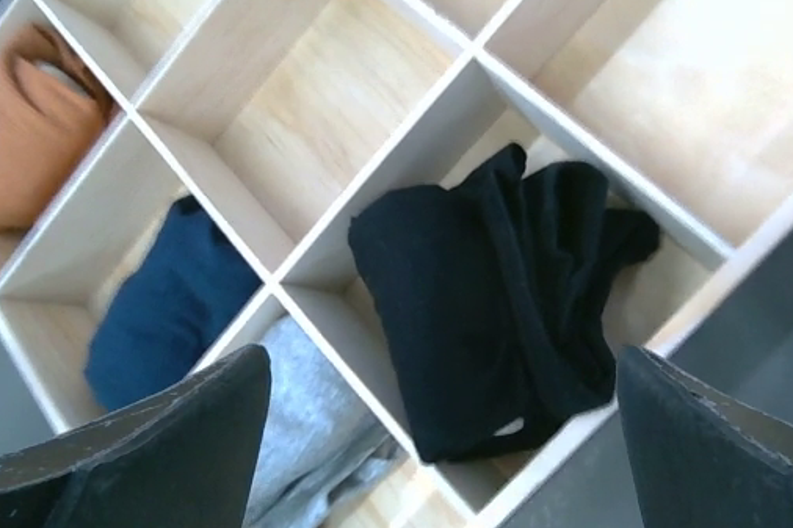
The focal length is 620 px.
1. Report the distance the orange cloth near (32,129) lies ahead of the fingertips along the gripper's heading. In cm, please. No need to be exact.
16 cm
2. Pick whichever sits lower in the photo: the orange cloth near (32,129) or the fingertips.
the fingertips
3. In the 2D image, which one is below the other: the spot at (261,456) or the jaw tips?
the spot at (261,456)
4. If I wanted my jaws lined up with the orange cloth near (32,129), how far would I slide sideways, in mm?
198 mm left
